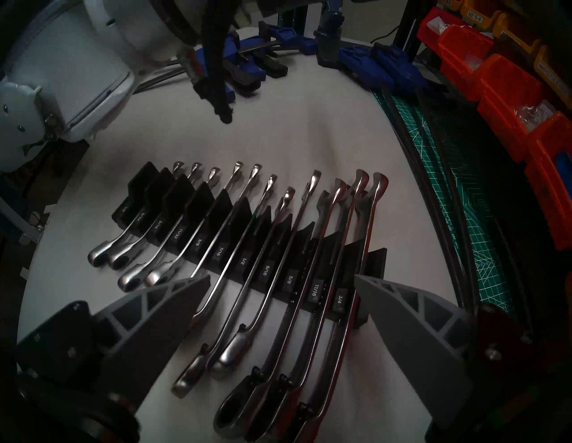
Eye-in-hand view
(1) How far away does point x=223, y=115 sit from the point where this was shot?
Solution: 129 mm
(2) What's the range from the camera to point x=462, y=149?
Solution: 292 mm
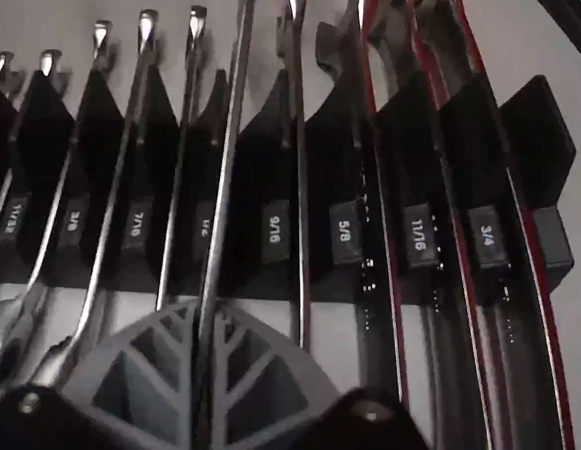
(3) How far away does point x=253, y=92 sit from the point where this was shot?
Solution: 180 mm
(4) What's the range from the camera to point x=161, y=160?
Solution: 139 mm
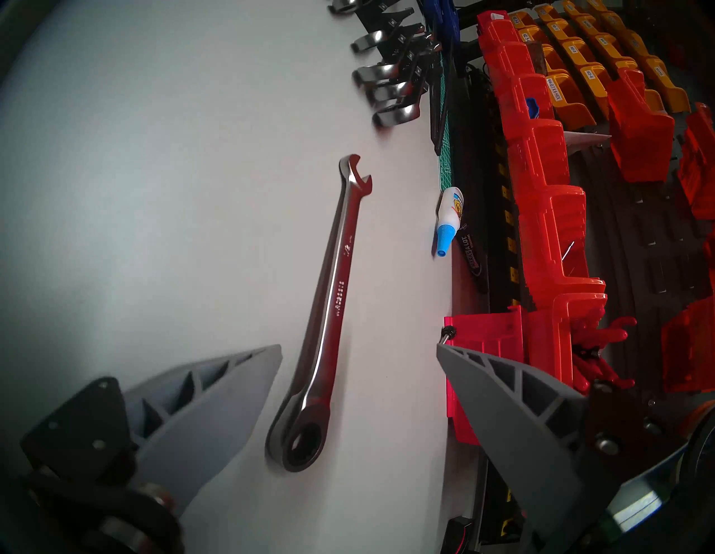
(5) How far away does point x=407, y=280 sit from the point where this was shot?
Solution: 228 mm
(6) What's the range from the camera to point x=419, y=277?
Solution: 247 mm
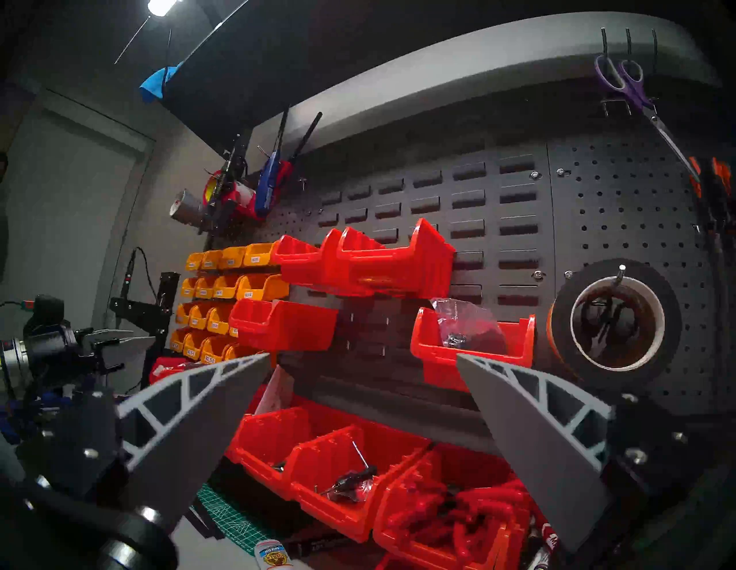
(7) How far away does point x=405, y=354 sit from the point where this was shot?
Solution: 432 mm
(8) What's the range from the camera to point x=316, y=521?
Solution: 355 mm
